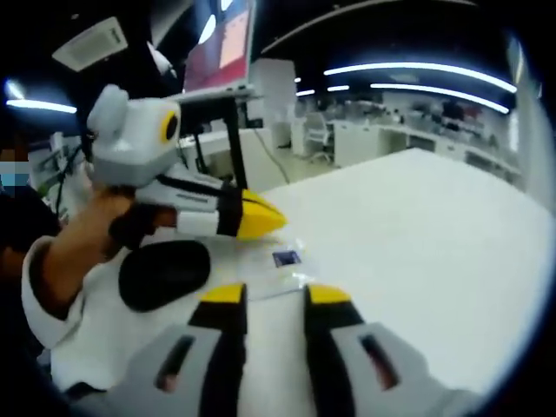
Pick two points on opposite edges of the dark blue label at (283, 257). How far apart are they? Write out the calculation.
Physical size ≈ 2.3 cm
Endpoints: (274, 260), (298, 255)
Size in the image = √((298 - 274)² + (260 - 255)²) = 25 px
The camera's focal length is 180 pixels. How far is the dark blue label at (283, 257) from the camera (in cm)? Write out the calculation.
Distance from the camera = focal length · physical size / size in the image = 180 · 2.3 / 25 = 16.6 cm
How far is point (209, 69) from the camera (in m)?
0.343
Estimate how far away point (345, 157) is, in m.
2.546
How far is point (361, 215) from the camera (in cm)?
22.0
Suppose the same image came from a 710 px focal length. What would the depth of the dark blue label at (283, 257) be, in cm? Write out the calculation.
Distance from the camera = focal length · physical size / size in the image = 710 · 2.3 / 25 = 65.3 cm
